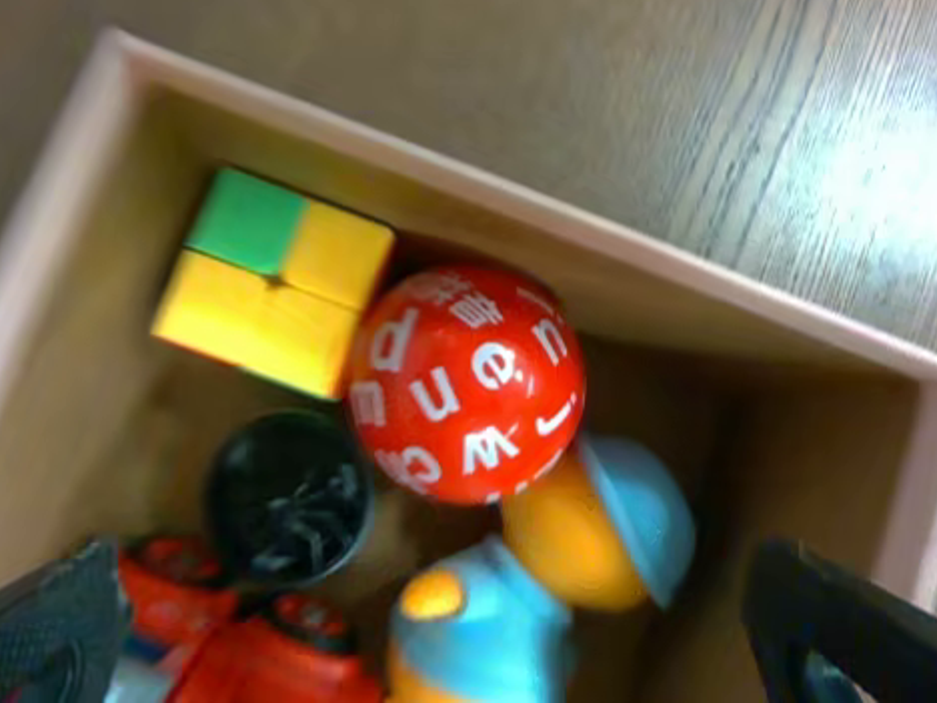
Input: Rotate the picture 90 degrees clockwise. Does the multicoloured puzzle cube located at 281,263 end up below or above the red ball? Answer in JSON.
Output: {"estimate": "above"}
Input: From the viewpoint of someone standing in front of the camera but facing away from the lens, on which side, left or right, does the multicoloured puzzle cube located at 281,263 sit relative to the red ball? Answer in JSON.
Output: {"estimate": "left"}
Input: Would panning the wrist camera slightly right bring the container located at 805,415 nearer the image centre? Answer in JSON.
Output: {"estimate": "yes"}
